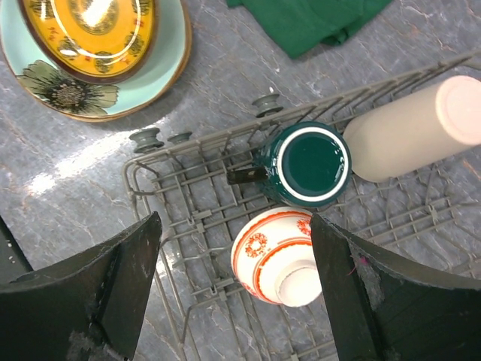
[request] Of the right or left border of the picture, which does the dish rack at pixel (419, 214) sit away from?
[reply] left
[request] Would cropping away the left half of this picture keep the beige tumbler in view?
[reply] yes
